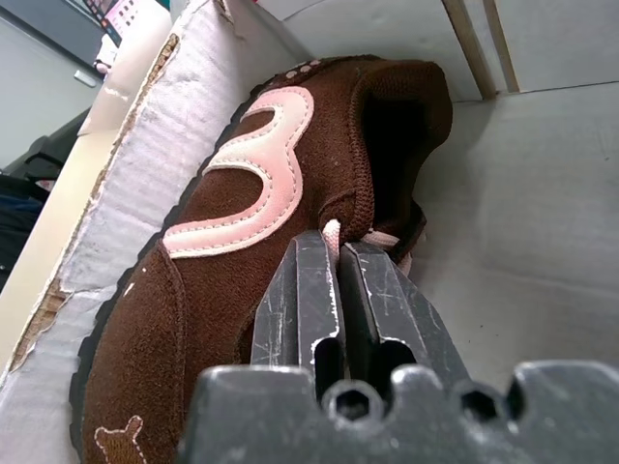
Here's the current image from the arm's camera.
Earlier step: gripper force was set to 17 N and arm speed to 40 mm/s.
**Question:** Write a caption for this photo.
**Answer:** A robot gripper pinches a brown shoe with pink trim inside a cardboard box.

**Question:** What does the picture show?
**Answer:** A close-up wrist-camera view shows dark gripper fingers holding part of a brown shoe with a wavy pink strip, in a white-lined box with worn edges.

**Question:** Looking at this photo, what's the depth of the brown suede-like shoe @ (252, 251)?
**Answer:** 109 millimeters

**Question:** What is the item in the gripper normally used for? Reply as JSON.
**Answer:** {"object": "shoe", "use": "worn on the foot to protect it"}

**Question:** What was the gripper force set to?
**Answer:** The gripper force was set to 17 N.

